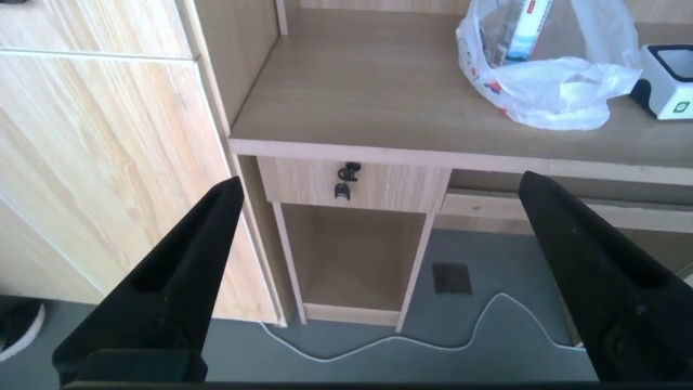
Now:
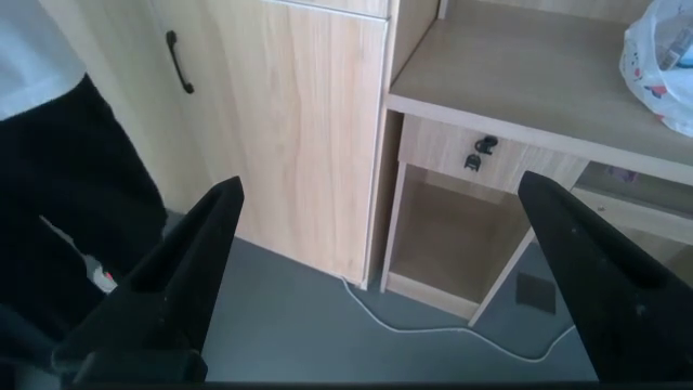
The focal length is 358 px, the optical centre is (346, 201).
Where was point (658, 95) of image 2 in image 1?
[497, 91]
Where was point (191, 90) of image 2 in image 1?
out of view
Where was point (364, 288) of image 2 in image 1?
[284, 325]
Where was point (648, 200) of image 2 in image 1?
[514, 191]
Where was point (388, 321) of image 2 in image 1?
[315, 353]
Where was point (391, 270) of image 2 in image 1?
[305, 301]
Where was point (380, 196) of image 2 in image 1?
[265, 237]
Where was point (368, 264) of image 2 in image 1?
[279, 303]
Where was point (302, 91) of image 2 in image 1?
[130, 151]
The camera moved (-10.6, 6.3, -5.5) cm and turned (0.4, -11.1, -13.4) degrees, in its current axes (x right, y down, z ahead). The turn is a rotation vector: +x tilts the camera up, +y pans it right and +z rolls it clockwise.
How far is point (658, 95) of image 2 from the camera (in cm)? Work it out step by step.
Match in image 1: (497, 91)
Lens distortion: small
Without the rotation = (497, 91) rotated by (-0.4, 11.1, 13.4) degrees = (611, 132)
Shift in x = 611 - 658 = -47 px
Pixels from centre = 611 - 346 = 265 px
Depth = (focal length * move right - pixels from centre * move ahead) / shift = (358 * (-10.6) - 265 * (-5.5)) / (-47) = (-3794.8 - (-1457.5)) / (-47) = -2337.3 / (-47) = 49.7 cm
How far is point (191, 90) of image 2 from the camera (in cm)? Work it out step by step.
Match in image 1: out of view, so can't triangulate
Depth by eye ≈ 70.1 cm
